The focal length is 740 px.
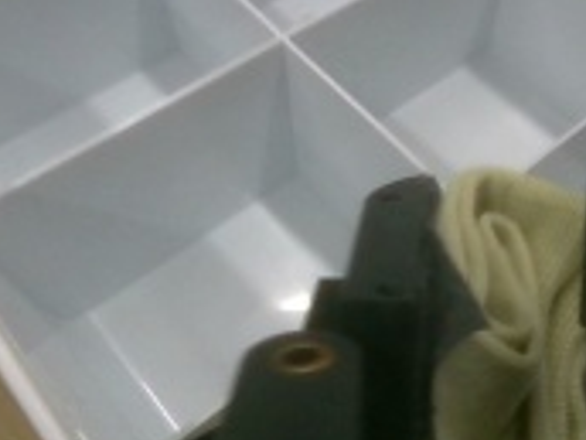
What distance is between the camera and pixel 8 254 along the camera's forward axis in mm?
169

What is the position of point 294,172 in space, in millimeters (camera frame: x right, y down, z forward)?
(1, -14, 218)

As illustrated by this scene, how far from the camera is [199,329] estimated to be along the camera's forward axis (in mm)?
200

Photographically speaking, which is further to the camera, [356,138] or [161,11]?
[161,11]

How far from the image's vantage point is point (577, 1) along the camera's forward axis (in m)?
0.196

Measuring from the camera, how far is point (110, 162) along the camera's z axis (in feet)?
0.552

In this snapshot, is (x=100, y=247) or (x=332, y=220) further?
(x=332, y=220)

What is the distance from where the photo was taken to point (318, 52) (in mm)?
189

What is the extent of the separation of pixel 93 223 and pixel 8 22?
62mm

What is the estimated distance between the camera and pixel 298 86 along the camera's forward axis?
0.607 feet

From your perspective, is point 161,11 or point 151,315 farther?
point 161,11

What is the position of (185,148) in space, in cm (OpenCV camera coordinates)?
(-2.4, -1.7, 18.2)

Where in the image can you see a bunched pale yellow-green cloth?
(522, 342)

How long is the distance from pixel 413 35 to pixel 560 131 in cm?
5.7

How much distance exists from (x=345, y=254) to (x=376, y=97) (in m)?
0.048

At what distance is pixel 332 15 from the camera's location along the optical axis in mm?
182

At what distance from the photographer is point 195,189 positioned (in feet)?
0.641

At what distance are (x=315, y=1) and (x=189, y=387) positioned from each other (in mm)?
139
